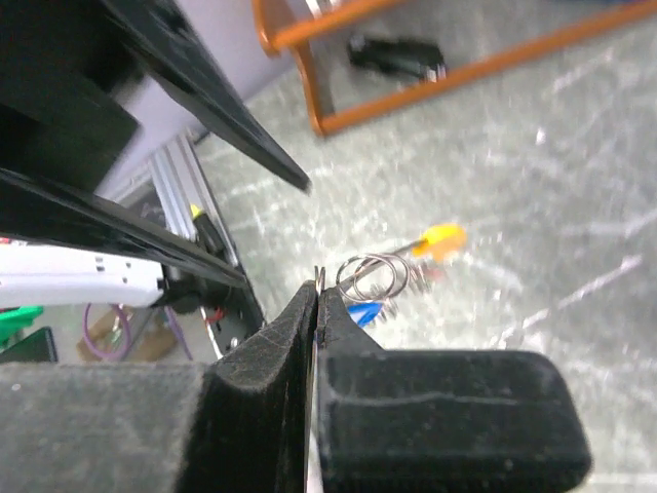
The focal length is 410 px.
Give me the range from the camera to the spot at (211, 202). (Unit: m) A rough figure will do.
0.66m
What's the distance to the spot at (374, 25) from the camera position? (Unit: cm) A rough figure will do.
62cm
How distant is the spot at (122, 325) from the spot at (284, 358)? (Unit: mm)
704mm
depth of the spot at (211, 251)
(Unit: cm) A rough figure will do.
61cm
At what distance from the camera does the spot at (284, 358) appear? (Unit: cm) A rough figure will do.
8cm
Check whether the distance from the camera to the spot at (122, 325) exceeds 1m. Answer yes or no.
no
